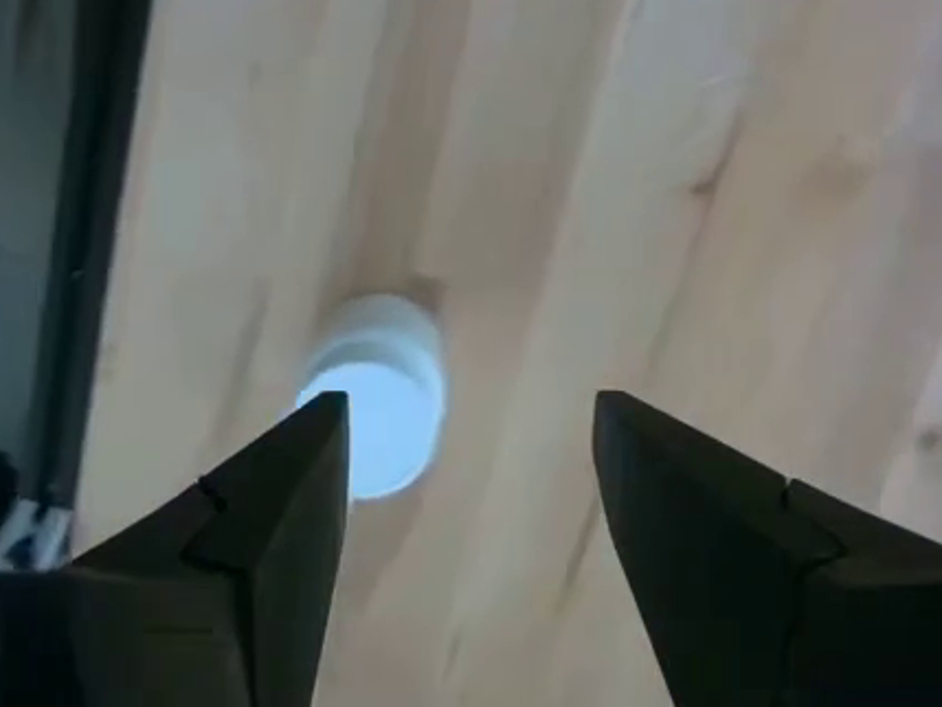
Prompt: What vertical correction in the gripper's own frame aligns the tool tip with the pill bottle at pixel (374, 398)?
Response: In gripper coordinates, the vertical correction needed to align with the pill bottle at pixel (374, 398) is 2.3 centimeters down.

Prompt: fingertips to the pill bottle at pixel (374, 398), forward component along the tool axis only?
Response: The remaining forward travel before the fingers are even with the pill bottle at pixel (374, 398) is 5.5 centimeters.

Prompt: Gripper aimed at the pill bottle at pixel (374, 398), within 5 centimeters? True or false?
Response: True

